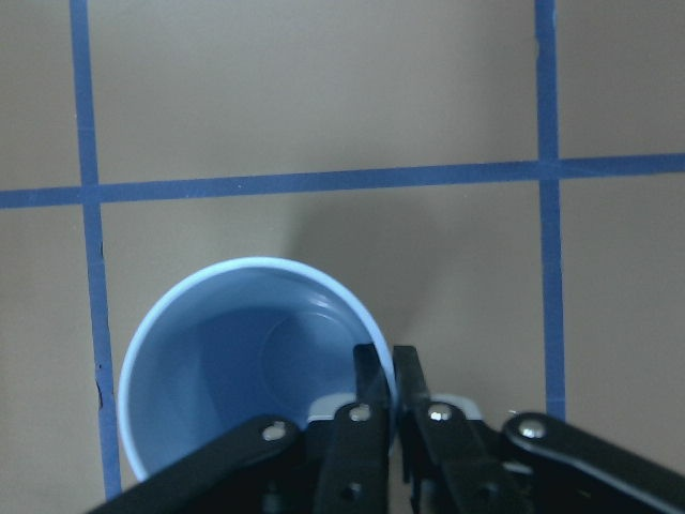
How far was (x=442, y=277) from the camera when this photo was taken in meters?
0.26

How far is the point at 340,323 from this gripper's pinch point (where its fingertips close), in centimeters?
8.5

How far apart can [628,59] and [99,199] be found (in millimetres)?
280

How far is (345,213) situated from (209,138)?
81 mm

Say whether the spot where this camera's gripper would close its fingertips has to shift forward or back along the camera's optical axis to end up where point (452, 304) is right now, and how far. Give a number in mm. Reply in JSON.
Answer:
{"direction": "forward", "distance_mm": 99}

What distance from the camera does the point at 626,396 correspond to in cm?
25.6

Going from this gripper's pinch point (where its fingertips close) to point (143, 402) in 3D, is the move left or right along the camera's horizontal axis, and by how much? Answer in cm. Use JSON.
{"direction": "left", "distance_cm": 7.8}

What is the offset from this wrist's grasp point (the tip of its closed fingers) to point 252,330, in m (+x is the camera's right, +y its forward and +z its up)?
(-0.056, 0.067, 0.005)

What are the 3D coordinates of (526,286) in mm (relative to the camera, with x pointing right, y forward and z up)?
(89, 255, -16)

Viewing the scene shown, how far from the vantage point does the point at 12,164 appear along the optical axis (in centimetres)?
26.9

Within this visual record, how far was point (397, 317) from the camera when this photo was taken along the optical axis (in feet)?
0.86

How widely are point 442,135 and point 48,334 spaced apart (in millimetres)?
238

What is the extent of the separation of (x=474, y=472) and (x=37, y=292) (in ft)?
0.89

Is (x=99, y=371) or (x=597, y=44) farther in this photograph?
(x=99, y=371)

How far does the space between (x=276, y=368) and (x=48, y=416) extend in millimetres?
141

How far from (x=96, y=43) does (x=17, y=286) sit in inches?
5.44

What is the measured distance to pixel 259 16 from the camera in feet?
0.83

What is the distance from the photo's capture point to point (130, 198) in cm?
26.6

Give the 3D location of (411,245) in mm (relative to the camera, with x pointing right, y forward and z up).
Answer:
(31, 258, 5)

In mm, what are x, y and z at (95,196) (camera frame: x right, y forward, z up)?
(-136, 267, 32)

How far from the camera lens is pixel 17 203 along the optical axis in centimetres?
27.1

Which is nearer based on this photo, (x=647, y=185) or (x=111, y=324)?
(x=647, y=185)

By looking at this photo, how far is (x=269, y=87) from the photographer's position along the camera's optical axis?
25.7 centimetres

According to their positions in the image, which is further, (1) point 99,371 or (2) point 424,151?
(1) point 99,371

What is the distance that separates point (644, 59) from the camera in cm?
24.3
